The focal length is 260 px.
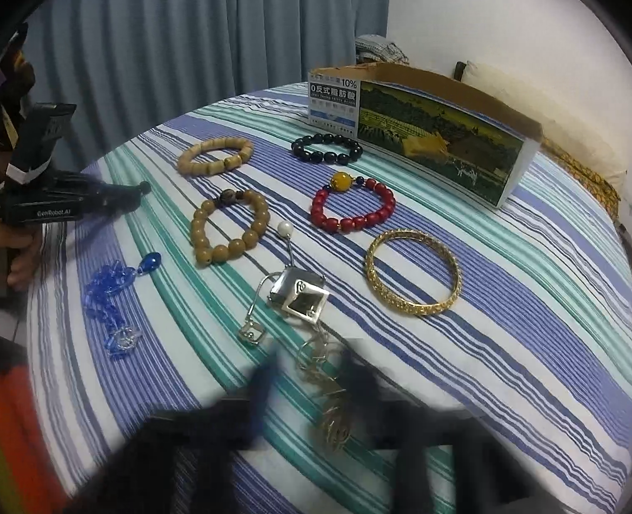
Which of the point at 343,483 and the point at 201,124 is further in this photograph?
the point at 201,124

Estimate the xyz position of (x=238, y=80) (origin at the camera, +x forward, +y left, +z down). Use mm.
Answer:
(1193, 444, -1057)

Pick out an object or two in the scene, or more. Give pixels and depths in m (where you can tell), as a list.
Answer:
- gold bangle (414, 277)
- red bead bracelet (353, 208)
- square pendant (301, 296): 0.135 m
- blue crystal necklace (112, 290)
- tan bead bracelet (228, 227)
- silver chain necklace (316, 356)

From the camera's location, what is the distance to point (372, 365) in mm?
115

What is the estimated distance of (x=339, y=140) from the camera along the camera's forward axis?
0.913 ft

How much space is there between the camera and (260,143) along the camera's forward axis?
28.6 cm

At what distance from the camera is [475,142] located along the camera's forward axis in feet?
0.62

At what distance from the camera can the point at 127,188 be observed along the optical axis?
208 mm

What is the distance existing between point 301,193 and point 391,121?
139mm

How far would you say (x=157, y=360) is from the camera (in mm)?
111

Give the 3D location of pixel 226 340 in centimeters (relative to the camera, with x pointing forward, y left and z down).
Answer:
(12.3, 4.7, 4.3)

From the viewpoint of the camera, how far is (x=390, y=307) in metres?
0.14

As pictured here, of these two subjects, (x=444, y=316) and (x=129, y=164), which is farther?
(x=129, y=164)

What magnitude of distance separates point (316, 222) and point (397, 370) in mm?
113

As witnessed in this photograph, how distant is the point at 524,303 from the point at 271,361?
0.576ft

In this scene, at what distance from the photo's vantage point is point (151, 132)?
0.37 metres

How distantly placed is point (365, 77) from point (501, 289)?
0.41m

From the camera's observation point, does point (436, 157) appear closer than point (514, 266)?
No
